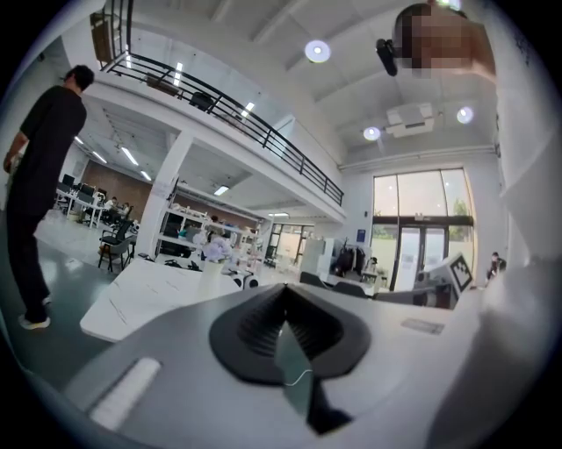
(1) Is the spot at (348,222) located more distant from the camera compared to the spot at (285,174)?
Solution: Yes.
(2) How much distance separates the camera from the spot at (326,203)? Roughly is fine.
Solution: Approx. 4.1 meters.
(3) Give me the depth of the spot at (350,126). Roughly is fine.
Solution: Approx. 4.4 meters.
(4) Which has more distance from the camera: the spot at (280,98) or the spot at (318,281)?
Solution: The spot at (280,98).
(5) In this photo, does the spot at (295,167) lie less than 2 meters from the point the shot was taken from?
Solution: No.
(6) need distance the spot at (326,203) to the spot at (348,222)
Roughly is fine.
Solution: Approx. 1.6 meters.
